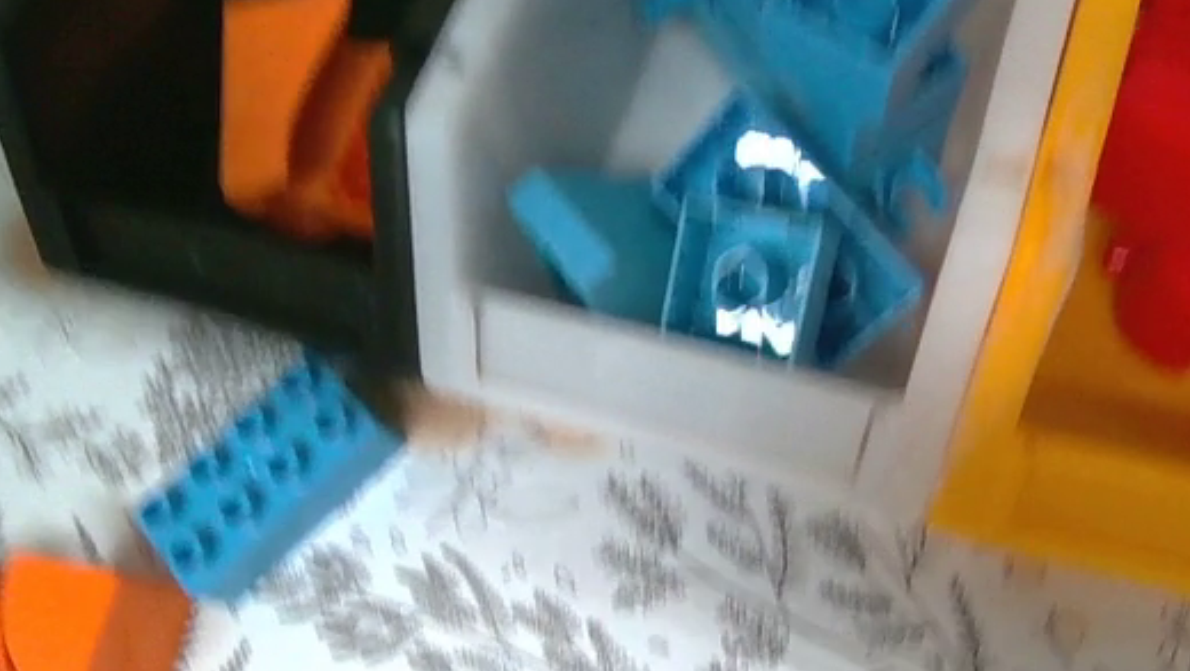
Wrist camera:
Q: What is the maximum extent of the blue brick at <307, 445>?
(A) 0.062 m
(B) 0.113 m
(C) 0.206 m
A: (A)
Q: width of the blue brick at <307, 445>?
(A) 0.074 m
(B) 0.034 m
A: (B)
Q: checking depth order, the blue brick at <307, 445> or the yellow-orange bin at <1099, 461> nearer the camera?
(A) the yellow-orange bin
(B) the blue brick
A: (A)
